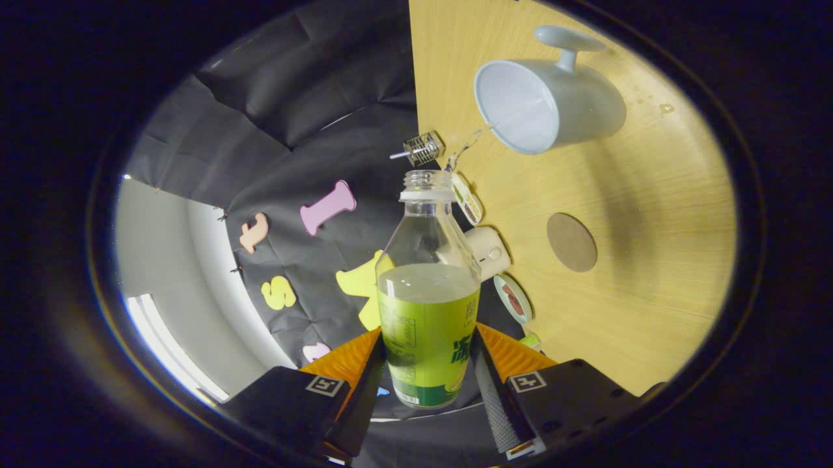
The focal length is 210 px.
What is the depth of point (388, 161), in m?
0.804
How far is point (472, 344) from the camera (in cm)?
11.8
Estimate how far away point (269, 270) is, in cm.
86.0
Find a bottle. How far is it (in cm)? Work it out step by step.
Pixel: (426, 265)
Opposite edges: (378, 292), (480, 286)
Apparent size = sqrt((480 - 378)**2 + (292 - 286)**2) = 102 px
Physical size ~ 5.4 cm
Depth = focal length * physical size / apparent size = 210 * 5.4 / 102 = 11.1 cm
